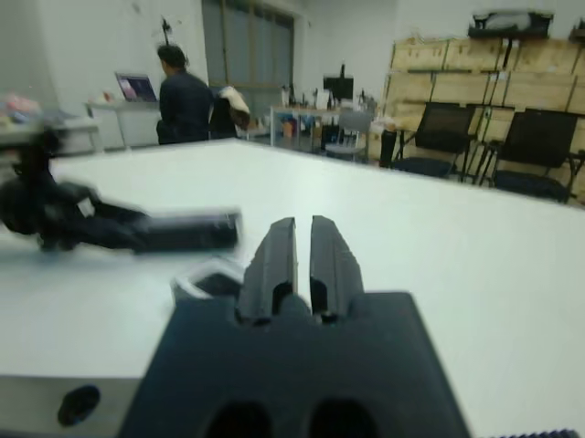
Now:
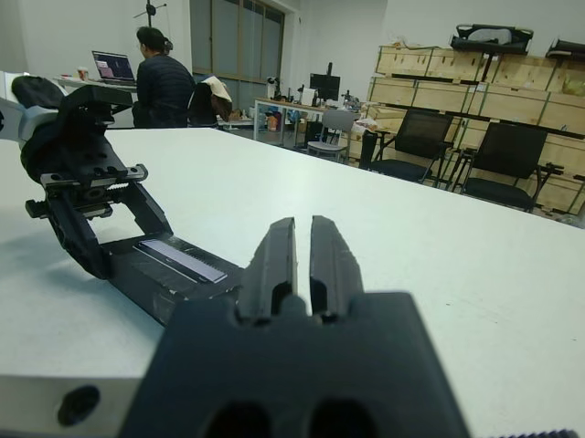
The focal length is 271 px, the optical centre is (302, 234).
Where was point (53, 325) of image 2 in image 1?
[139, 357]
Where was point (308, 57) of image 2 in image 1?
[320, 60]
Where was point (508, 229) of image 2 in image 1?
[557, 231]
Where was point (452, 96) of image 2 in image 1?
[472, 87]
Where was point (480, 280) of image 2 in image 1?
[539, 290]
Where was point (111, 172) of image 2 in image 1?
moved
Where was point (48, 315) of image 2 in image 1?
[133, 347]
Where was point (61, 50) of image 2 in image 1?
[85, 74]
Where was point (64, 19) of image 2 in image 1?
[85, 43]
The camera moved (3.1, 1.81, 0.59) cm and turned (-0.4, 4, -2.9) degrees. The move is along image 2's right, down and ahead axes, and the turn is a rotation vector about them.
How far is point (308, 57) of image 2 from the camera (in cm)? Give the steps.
Match in image 1: (320, 60)
Lens distortion: small
With the camera's turn undone = (320, 60) rotated by (0.4, -4, 2.9) degrees = (310, 59)
Disparity in x = 310 − 308 = 2 px, too small to triangulate
Depth ≈ 448.5 cm
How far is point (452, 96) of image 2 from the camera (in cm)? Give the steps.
Match in image 1: (472, 87)
Lens distortion: small
With the camera's turn undone = (472, 87) rotated by (0.4, -4, 2.9) degrees = (454, 99)
Disparity in y = 99 − 96 = 3 px, too small to triangulate
Depth ≈ 254.2 cm
